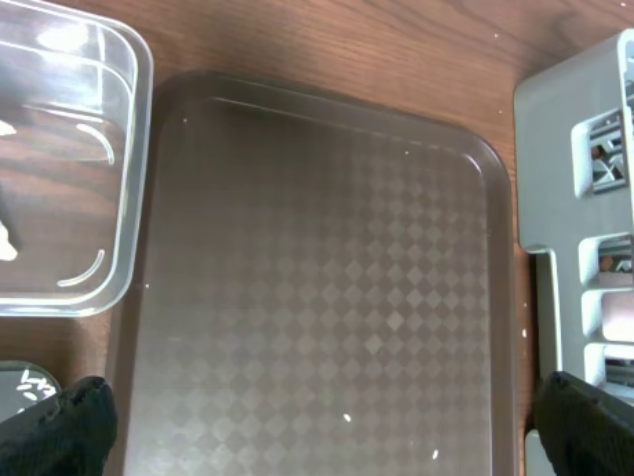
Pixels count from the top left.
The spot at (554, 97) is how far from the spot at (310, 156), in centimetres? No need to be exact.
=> 22 centimetres.
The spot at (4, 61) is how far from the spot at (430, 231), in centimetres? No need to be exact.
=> 30 centimetres.
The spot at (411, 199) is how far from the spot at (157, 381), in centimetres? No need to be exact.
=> 23 centimetres.
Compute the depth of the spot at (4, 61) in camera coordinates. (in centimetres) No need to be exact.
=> 22 centimetres.
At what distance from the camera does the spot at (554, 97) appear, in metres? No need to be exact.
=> 0.38 metres.
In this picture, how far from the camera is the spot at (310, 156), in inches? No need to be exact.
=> 13 inches.
